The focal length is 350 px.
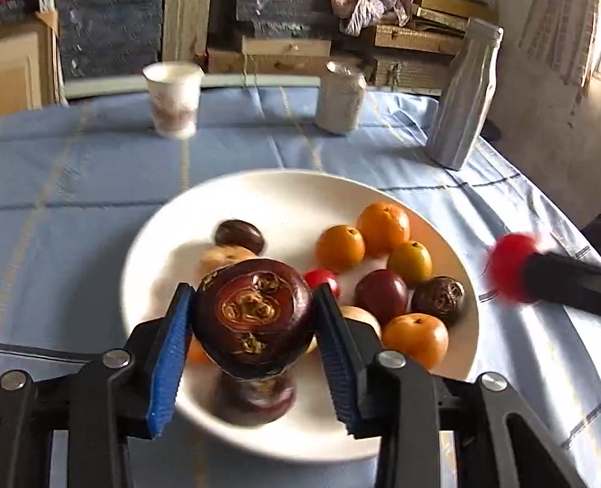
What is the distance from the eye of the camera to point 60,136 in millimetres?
382

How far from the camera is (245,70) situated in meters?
1.17

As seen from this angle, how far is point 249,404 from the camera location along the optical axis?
0.17 metres

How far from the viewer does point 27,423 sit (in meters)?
0.05

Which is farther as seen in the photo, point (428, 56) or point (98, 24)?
point (428, 56)

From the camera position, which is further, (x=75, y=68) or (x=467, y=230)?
(x=75, y=68)

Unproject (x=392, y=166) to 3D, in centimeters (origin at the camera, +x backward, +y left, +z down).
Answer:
(-44.1, -12.2, -9.8)

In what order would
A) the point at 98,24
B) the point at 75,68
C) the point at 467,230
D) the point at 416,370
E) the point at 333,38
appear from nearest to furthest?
the point at 416,370
the point at 467,230
the point at 98,24
the point at 75,68
the point at 333,38

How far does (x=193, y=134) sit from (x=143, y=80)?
921mm

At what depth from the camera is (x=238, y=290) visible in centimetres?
11.2

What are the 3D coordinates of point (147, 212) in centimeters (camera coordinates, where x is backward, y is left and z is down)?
(-31.0, 14.5, -2.9)

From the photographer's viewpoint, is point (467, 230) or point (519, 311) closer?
point (519, 311)

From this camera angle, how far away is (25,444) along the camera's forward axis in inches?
1.81

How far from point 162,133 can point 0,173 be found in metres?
0.22

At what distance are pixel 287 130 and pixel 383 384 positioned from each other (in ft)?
1.44

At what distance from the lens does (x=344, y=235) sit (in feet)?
0.86

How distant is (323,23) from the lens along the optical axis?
1.15 m

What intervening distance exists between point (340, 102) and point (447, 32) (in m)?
1.18

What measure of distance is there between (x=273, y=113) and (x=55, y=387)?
1.611 ft

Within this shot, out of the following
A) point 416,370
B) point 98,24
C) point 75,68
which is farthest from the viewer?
point 75,68

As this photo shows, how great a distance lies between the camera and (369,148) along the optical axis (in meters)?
0.47

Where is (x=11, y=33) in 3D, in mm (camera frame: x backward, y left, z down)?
(-699, 936, -679)

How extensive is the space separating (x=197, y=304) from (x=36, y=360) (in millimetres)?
176
